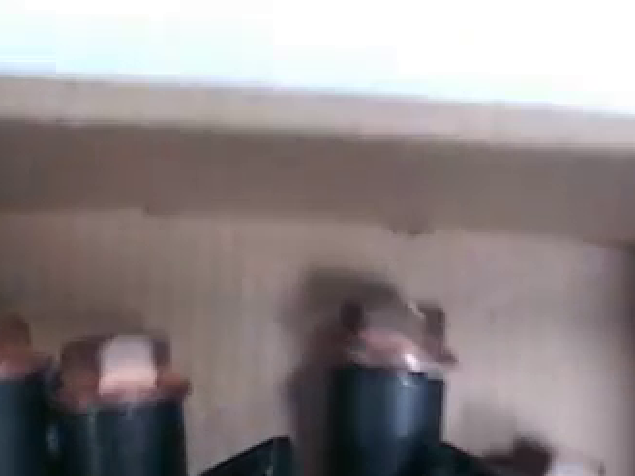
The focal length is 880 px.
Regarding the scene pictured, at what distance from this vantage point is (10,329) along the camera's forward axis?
128 millimetres

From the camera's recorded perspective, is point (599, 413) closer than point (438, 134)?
No

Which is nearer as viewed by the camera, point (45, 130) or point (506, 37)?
point (45, 130)

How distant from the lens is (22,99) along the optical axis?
0.10 m

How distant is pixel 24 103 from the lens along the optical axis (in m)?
0.10

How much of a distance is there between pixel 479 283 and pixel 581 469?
34mm

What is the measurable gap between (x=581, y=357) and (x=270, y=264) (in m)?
0.05

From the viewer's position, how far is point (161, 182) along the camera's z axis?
12.4 centimetres

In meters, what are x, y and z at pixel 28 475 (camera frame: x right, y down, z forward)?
(-0.041, 0.034, 0.124)

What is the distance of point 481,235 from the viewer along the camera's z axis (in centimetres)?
14.7

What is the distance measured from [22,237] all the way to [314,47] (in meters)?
0.06

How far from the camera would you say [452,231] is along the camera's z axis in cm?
14.7

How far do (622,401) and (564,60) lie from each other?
5.7 cm

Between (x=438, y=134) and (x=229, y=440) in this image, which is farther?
(x=229, y=440)

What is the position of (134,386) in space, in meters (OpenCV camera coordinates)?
(-0.026, 0.021, 0.125)

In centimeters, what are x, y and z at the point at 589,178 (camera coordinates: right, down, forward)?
(3.5, -0.8, 11.6)

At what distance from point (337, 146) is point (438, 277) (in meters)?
0.05

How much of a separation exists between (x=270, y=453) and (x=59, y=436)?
3.1cm

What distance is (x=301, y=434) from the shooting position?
141mm

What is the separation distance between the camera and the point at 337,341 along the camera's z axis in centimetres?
14.2

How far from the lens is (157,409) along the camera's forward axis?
12.7 centimetres
